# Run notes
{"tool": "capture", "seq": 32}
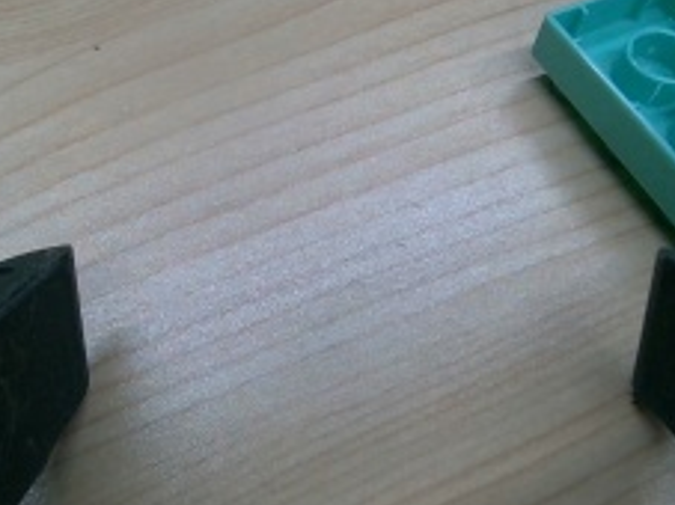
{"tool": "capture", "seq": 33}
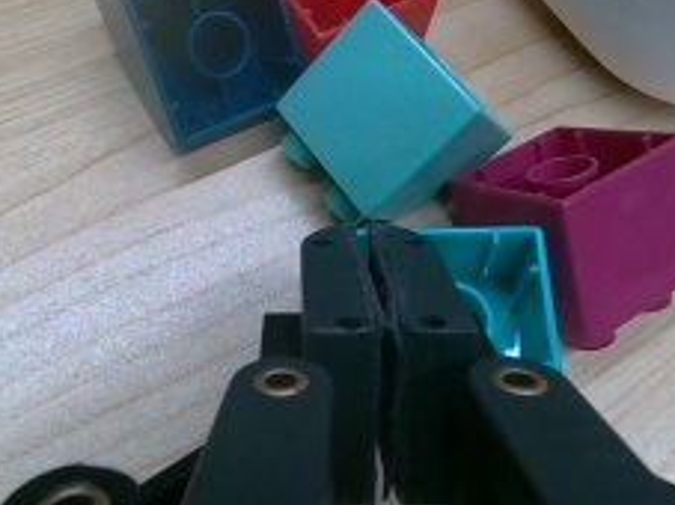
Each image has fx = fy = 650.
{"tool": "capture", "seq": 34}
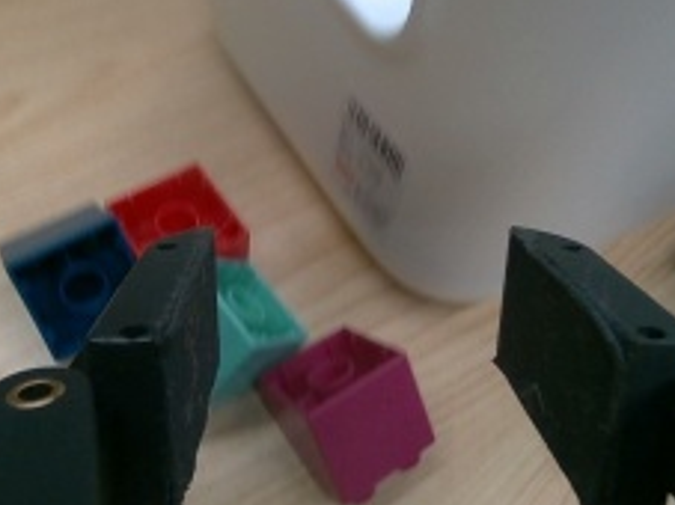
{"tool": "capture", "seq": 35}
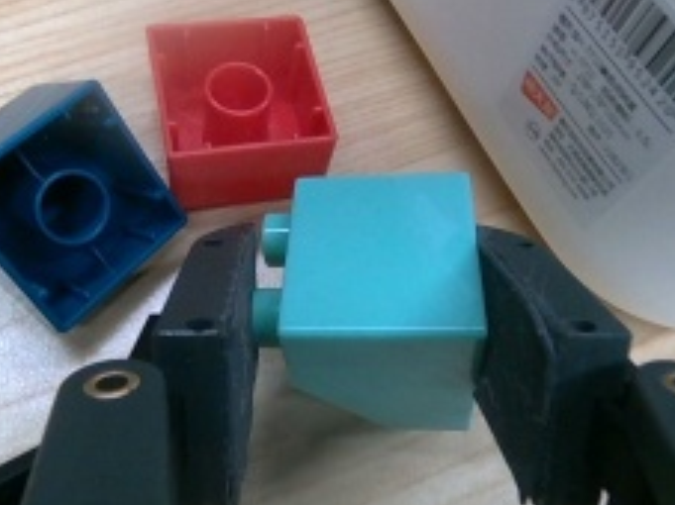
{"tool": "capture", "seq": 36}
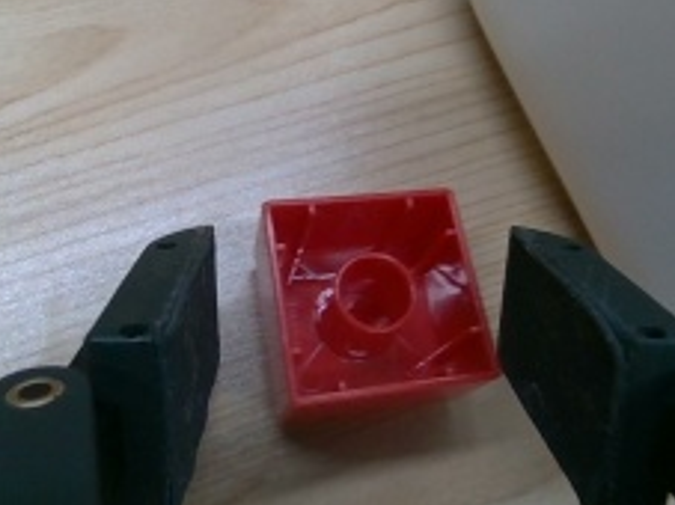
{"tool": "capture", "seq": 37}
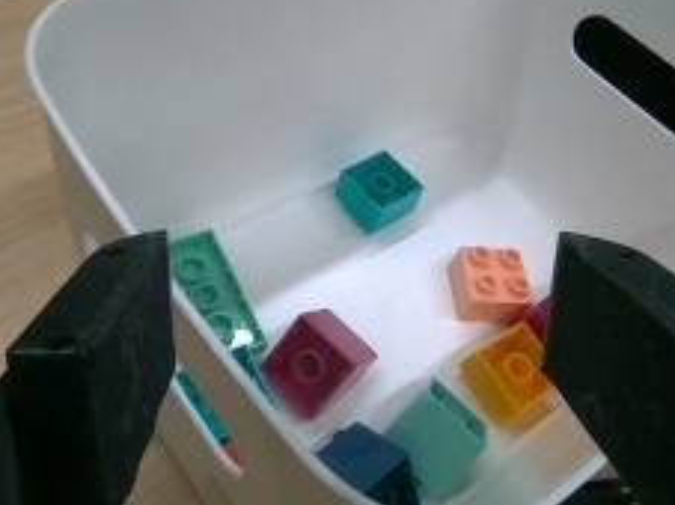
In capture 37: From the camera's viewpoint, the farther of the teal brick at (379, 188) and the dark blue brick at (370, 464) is the teal brick.
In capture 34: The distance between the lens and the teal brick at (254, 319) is 7.0 inches.
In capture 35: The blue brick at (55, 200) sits 4.3 inches from the camera.
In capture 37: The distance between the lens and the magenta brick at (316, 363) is 10.4 inches.
